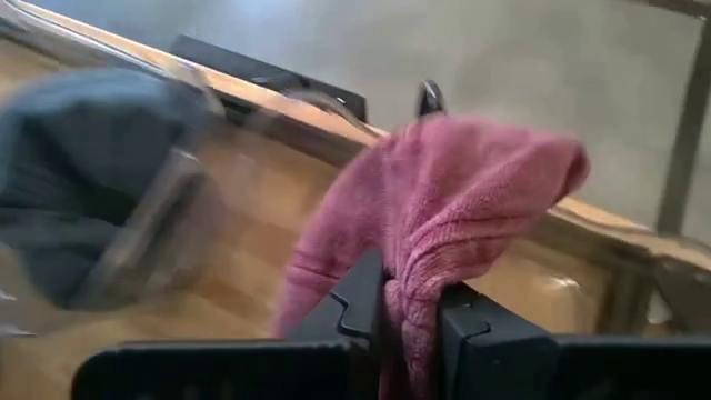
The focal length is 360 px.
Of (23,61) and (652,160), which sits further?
(652,160)

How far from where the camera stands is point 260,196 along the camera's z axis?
0.983 ft

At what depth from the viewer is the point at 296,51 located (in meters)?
1.329

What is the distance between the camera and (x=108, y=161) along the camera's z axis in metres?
0.216

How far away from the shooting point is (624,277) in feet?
0.872

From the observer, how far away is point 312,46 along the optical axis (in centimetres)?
133.3

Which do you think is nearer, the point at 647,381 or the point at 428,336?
the point at 647,381

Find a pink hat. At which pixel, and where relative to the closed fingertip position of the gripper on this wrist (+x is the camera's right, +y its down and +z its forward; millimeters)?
(446, 190), offset (13, -22, -11)

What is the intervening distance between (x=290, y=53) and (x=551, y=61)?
0.934m

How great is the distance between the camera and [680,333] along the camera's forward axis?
0.250 metres

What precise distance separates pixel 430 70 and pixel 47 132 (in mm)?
1219

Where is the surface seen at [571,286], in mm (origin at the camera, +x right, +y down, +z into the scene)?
(158, 62, 268)

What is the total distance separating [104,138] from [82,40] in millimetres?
203

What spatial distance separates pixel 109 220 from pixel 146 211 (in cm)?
2.3

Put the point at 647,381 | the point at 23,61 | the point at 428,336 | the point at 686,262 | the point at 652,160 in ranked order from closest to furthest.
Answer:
the point at 647,381
the point at 428,336
the point at 686,262
the point at 23,61
the point at 652,160

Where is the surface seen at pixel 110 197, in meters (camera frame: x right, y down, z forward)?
(-0.157, -0.004, 0.224)

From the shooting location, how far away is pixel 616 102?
1189mm

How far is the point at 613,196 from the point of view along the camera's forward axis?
108.1 centimetres
